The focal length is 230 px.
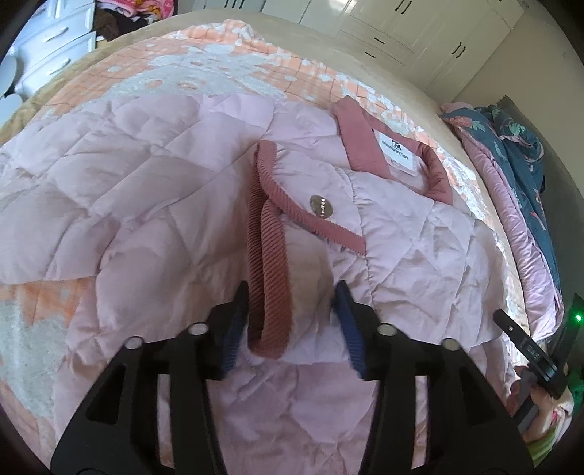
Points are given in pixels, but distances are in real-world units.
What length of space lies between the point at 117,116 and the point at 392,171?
32.5cm

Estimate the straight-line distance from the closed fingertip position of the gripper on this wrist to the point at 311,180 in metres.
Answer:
0.072

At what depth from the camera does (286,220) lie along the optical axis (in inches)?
4.65

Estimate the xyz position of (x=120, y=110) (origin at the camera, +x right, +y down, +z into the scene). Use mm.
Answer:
(-152, -108, 133)

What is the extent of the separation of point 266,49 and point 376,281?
19.15 inches

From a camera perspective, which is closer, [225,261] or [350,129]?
[225,261]

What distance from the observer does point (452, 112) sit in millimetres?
914

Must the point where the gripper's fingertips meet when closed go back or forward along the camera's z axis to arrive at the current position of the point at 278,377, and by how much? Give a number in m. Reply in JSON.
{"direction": "back", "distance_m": 0.023}

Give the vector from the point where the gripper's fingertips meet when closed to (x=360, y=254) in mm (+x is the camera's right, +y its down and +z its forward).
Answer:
(44, -21, 7)

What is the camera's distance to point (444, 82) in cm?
172.4

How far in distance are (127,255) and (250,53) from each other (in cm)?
46.4

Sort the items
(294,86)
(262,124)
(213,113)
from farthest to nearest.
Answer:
(294,86), (262,124), (213,113)

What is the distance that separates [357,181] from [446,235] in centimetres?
12.5

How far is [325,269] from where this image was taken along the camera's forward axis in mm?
115

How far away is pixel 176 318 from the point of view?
9.9cm

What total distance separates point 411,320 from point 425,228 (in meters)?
0.097

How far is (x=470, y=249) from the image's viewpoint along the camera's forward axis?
0.215 m

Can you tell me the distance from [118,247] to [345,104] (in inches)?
12.20

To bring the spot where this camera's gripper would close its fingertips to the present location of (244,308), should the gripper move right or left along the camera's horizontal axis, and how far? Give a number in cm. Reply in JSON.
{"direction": "left", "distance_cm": 2.1}

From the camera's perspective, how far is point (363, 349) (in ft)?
0.227

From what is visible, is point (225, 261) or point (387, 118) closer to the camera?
point (225, 261)

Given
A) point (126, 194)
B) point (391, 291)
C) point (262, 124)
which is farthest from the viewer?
point (262, 124)

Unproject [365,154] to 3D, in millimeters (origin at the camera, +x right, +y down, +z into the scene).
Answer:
(85, -91, 239)

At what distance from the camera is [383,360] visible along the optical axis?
0.064 metres

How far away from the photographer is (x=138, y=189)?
0.114 metres

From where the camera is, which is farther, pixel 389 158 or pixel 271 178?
pixel 389 158

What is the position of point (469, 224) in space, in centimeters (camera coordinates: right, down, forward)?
(24.7, -1.2, 24.2)
